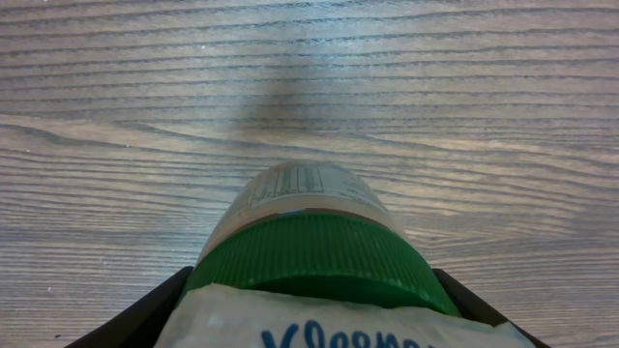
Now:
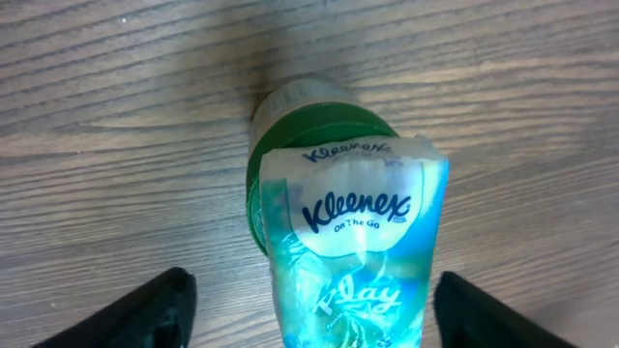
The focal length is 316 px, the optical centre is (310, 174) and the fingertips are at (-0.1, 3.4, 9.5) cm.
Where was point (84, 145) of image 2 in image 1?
[134, 141]
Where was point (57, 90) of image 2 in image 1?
[130, 90]
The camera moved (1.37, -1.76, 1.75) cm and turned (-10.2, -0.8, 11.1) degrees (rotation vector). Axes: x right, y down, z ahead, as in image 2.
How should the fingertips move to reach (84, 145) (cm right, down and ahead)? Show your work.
In image 1: (134, 141)
Lens distortion: small
Corrected for the turn = (134, 141) rotated by (10.2, 0.8, -11.1) degrees = (127, 119)
Parallax in x = 127 − 84 = 43 px
Pixels from centre = 127 − 310 = -183 px
Depth = (focal length × move right − pixels from centre × move ahead) / parallax = (316 × 1.37 − (-183) × 1.75) / 43 = (432.92 − (-320.25)) / 43 = 753.17 / 43 = 17.5 cm
Right of the camera ≈ -12.7 cm
Down from the camera ≈ -1.6 cm
Offset = (right, down, depth) − fingertips = (-12.7, -1.6, 17.5) − (-0.1, 3.4, 9.5) = (-12.6, -5.0, 8.0) cm
If I closed now, would that point be between the fingertips? no
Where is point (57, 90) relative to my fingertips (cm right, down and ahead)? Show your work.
In image 1: (130, 90)
Lens distortion: small
Corrected for the turn = (130, 90) rotated by (10.2, 0.8, -11.1) degrees = (107, 66)
Parallax in x = 107 − 57 = 50 px
Pixels from centre = 107 − 310 = -203 px
Depth = (focal length × move right − pixels from centre × move ahead) / parallax = (316 × 1.37 − (-203) × 1.75) / 50 = (432.92 − (-355.25)) / 50 = 788.17 / 50 = 15.8 cm
Right of the camera ≈ -12.8 cm
Down from the camera ≈ -4.3 cm
Offset = (right, down, depth) − fingertips = (-12.8, -4.3, 15.8) − (-0.1, 3.4, 9.5) = (-12.7, -7.7, 6.3) cm
If I closed now, would that point be between the fingertips? no
